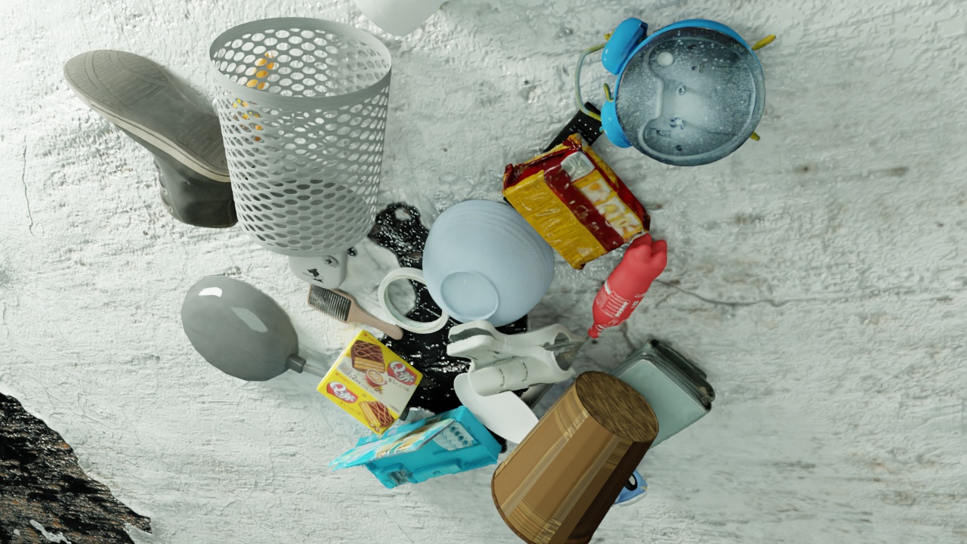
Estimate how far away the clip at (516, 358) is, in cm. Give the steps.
Opposite edges: (448, 335), (584, 341)
Actual size across the view: about 14.9 cm
Size in pixels = sqrt((584 - 448)^2 + (341 - 335)^2) = 136 px
Focal length: about 690 px
Distance from the camera = focal length * actual size / size in pixels = 690 * 14.9 / 136 = 75.6 cm
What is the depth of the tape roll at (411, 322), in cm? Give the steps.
Opposite edges: (391, 270), (428, 333)
Actual size across the view: about 9.0 cm
Size in pixels = sqrt((428 - 391)^2 + (333 - 270)^2) = 73 px
Distance from the camera = focal length * actual size / size in pixels = 690 * 9.0 / 73 = 85.1 cm
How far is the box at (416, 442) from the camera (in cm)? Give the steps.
Opposite edges: (333, 470), (485, 426)
Actual size across the view: about 22.0 cm
Size in pixels = sqrt((485 - 333)^2 + (470 - 426)^2) = 158 px
Distance from the camera = focal length * actual size / size in pixels = 690 * 22.0 / 158 = 96.1 cm
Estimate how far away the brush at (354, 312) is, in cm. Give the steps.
Opposite edges: (309, 290), (402, 336)
Actual size across the view: about 13.4 cm
Size in pixels = sqrt((402 - 309)^2 + (336 - 290)^2) = 104 px
Distance from the camera = focal length * actual size / size in pixels = 690 * 13.4 / 104 = 88.9 cm
